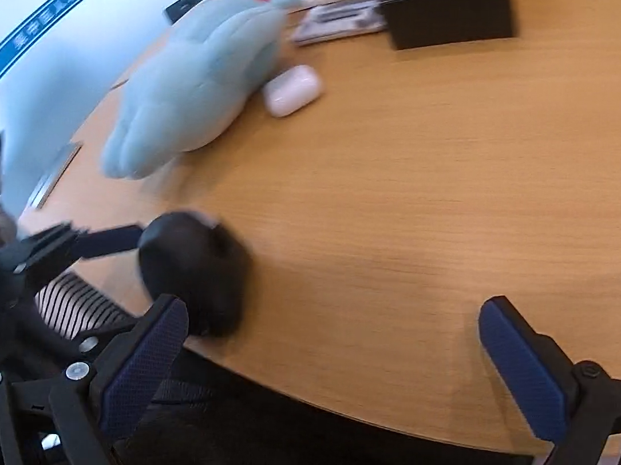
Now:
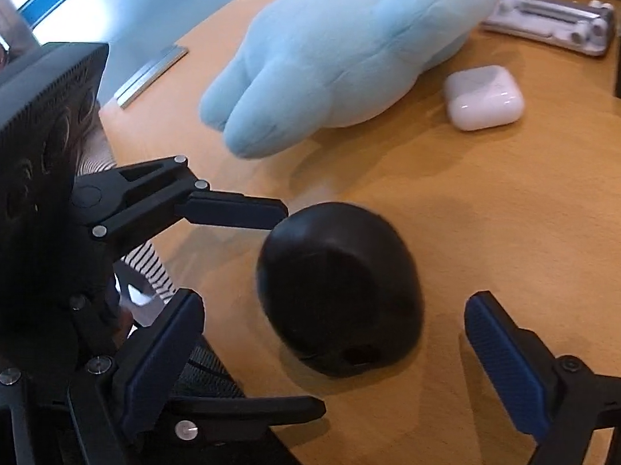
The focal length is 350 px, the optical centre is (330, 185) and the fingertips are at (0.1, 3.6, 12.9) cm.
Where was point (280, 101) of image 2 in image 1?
[149, 130]
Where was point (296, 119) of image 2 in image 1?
[162, 139]
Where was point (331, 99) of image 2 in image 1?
[183, 120]
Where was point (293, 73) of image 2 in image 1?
[154, 111]
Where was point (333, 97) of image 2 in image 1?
[184, 119]
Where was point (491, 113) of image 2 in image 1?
[296, 98]
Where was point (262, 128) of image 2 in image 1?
[142, 150]
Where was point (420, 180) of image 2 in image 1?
[259, 159]
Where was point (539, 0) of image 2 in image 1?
[334, 8]
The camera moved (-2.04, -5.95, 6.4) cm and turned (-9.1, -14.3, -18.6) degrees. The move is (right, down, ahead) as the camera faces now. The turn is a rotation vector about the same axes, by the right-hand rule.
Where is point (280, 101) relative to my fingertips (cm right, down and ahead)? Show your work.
Match in image 1: (149, 130)
Lens distortion: too large to triangulate
Depth by eye ≈ 15.1 cm
Right of the camera = (x - centre x) * depth / focal length = (280 - 330) * 15.1 / 350 = -2.2 cm
Down from the camera = (y - centre y) * depth / focal length = (101 - 185) * 15.1 / 350 = -3.6 cm
From the fingertips = (right, down, depth) - fingertips = (-2.2, -3.6, 15.1) - (0.1, 3.6, 12.9) = (-2.3, -7.2, 2.2) cm
If I closed now, would that point be between the fingertips? no
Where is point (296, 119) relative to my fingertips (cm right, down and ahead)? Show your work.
Match in image 1: (162, 139)
Lens distortion: too large to triangulate
Depth by eye ≈ 15.4 cm
Right of the camera = (x - centre x) * depth / focal length = (296 - 330) * 15.4 / 350 = -1.5 cm
Down from the camera = (y - centre y) * depth / focal length = (119 - 185) * 15.4 / 350 = -2.9 cm
From the fingertips = (right, down, depth) - fingertips = (-1.5, -2.9, 15.4) - (0.1, 3.6, 12.9) = (-1.6, -6.5, 2.5) cm
If I closed now, would that point be between the fingertips? no
